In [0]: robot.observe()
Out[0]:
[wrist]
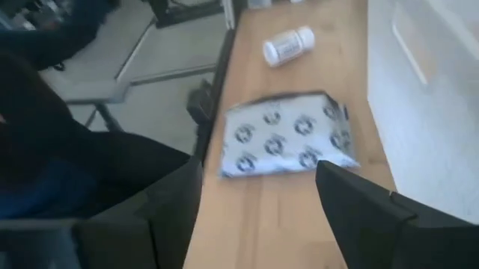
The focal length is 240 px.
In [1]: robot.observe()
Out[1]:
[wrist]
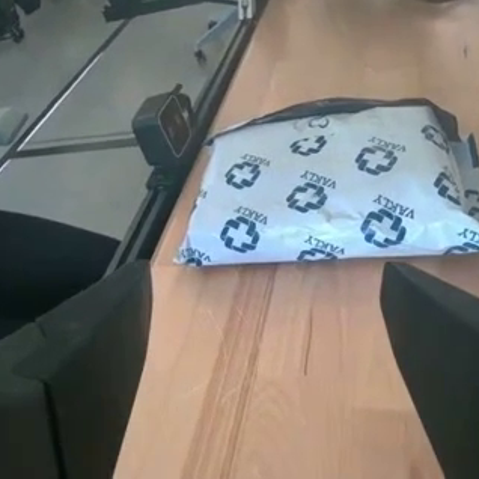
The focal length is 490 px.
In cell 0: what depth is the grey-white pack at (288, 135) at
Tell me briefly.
The estimated depth of the grey-white pack at (288, 135) from the camera is 326 millimetres.
